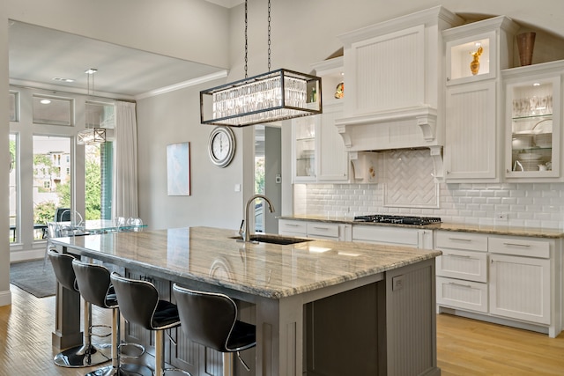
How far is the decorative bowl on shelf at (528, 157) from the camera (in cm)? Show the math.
Opposite edges: (517, 156), (542, 156)
Real span ≈ 22.4 cm
Span in the image = 542 − 517 = 25 px
Focal length ≈ 450 px
Depth = focal length × real span / span in the image = 450 × 22.4 / 25 = 403.2 cm
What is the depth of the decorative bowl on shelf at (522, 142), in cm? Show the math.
Opposite edges: (511, 140), (533, 140)
Real span ≈ 19.7 cm
Span in the image = 533 − 511 = 22 px
Depth = focal length × real span / span in the image = 450 × 19.7 / 22 = 403.0 cm
